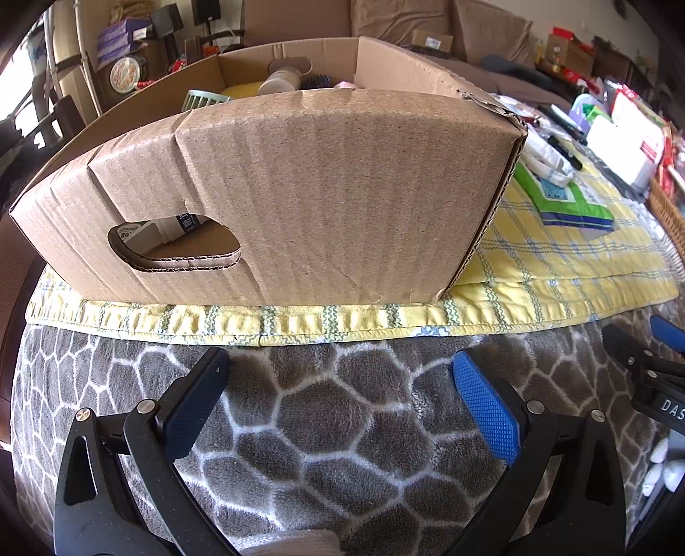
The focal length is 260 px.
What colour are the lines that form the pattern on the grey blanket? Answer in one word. White
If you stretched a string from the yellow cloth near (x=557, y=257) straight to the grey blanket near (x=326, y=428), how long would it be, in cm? ~18.6 centimeters
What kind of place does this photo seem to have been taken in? It looks like a cluttered living room with a brown sofa in the background.
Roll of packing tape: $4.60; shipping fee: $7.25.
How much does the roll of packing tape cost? The roll of packing tape costs $4.60.
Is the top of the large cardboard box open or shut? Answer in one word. Open
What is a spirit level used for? A spirit level is used to check whether a surface is perfectly horizontal or vertical.
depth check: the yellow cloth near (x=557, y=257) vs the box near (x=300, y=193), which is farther I'd go with the yellow cloth.
